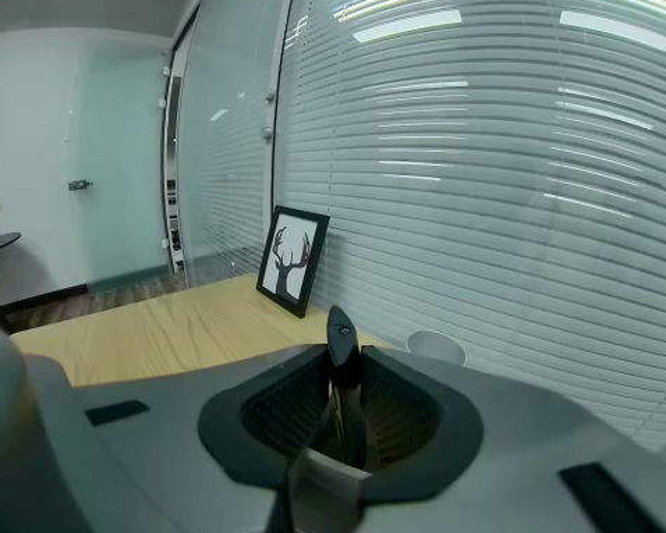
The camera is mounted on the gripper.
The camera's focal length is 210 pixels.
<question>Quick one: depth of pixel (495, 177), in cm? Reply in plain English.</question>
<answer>The z-distance from the camera to pixel (495, 177) is 22.1 cm.</answer>
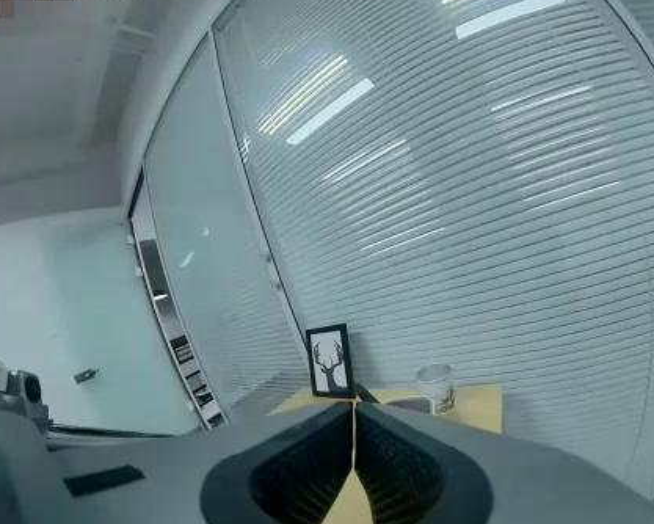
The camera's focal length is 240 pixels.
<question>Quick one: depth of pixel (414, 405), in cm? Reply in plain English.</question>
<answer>The z-distance from the camera to pixel (414, 405) is 33.1 cm.</answer>
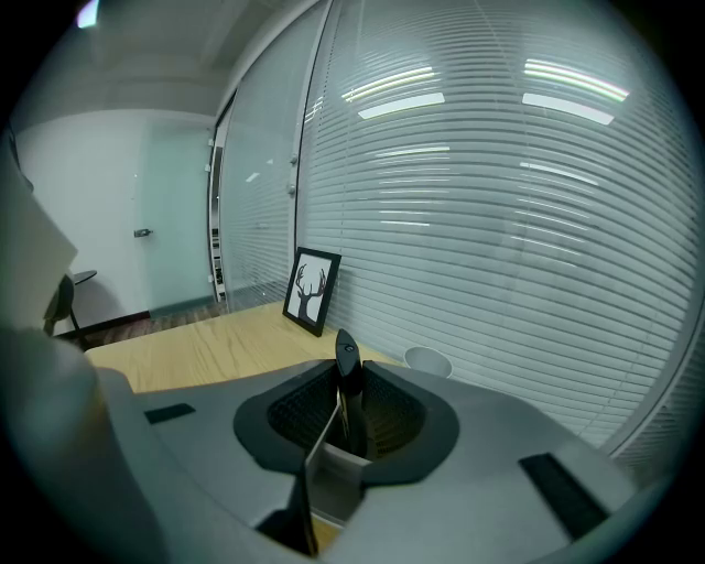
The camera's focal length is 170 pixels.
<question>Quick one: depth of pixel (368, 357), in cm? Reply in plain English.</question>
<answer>The z-distance from the camera to pixel (368, 357) is 34.5 cm.</answer>
